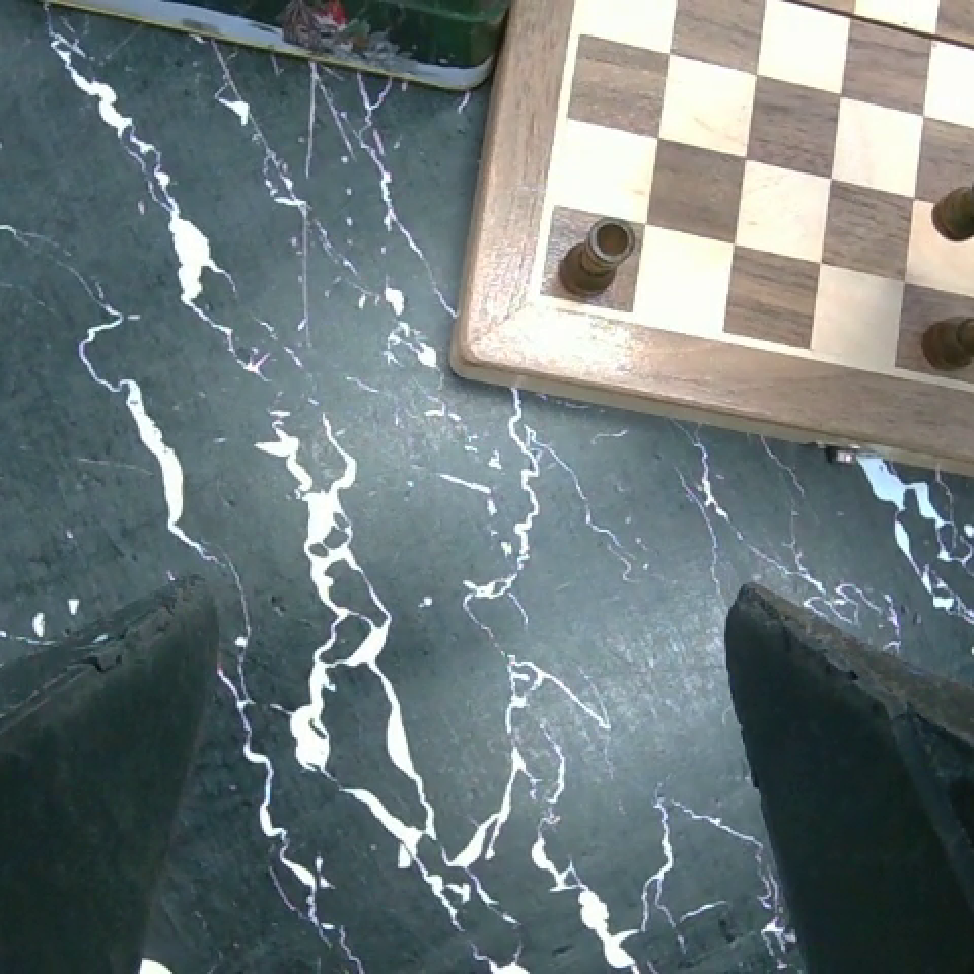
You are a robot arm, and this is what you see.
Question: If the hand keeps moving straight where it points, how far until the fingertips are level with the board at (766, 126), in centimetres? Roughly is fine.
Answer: Around 20 cm to go.

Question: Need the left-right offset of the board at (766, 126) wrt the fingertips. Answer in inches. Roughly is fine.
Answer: Looks like 4 in right.

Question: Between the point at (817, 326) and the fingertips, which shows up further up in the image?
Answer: In the image, the point at (817, 326) appears further up.

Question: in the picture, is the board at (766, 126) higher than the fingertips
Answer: Yes.

